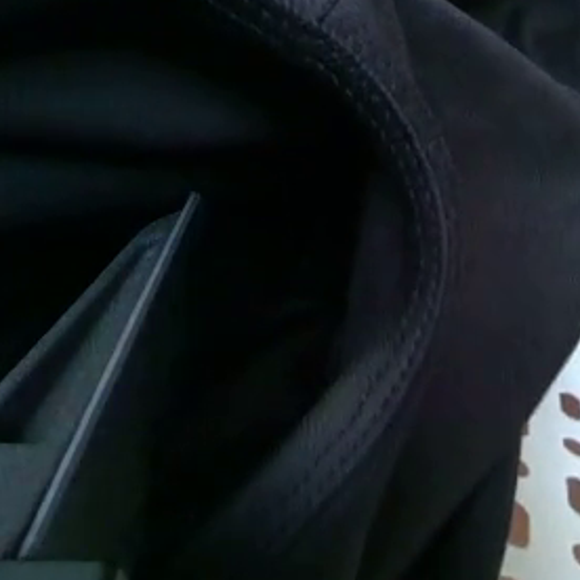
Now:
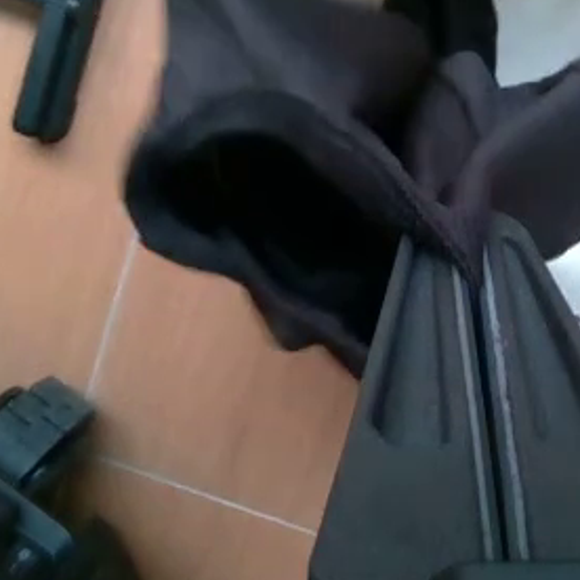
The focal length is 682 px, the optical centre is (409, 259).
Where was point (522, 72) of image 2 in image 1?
out of view
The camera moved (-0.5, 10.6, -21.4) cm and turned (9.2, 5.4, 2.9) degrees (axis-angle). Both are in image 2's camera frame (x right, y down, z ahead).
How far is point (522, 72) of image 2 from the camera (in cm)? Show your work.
In image 1: out of view, so can't triangulate
Depth by eye ≈ 63.3 cm
